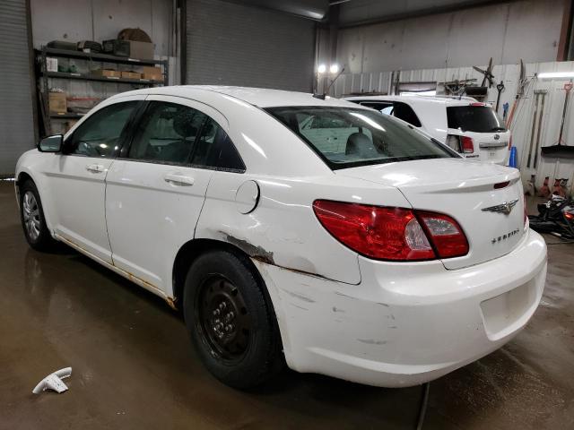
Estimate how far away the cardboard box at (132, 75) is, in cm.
900.8
